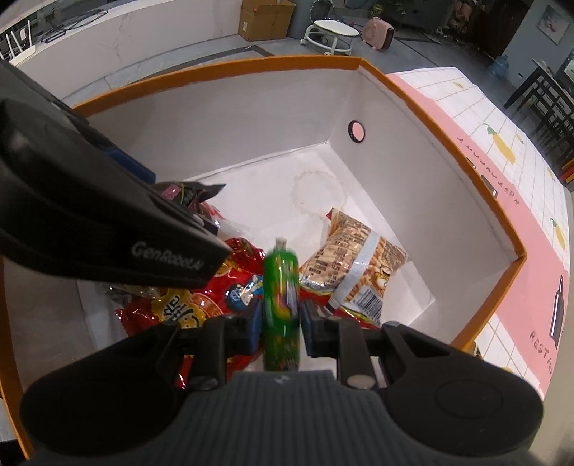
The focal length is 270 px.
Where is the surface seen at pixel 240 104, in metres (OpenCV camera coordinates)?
(-0.034, -0.106, 0.187)

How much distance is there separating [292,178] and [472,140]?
0.40 m

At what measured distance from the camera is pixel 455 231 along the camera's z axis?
0.18m

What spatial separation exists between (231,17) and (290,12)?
0.33 metres

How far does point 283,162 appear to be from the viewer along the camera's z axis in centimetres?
26.6

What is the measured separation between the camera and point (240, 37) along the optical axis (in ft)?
3.90

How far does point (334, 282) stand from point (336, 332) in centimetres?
8.0

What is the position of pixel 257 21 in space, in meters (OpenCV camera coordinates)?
(-0.145, -1.182, 1.076)

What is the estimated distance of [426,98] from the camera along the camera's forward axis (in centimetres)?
42.5

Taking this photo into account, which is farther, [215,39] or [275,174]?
[215,39]

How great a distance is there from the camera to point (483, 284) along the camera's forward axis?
0.15 meters

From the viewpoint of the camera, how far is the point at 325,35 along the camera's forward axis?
1184 mm

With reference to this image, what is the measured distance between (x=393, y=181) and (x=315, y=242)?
0.09 meters

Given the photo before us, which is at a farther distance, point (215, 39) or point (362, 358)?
point (215, 39)

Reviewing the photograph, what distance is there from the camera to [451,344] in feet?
0.35

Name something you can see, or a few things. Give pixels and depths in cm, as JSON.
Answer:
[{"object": "orange-rimmed white box", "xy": [495, 200], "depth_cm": 14.3}, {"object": "green sausage stick", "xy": [282, 297], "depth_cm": 13.9}]

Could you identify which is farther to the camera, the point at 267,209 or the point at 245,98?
the point at 267,209

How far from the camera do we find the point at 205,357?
6.7cm
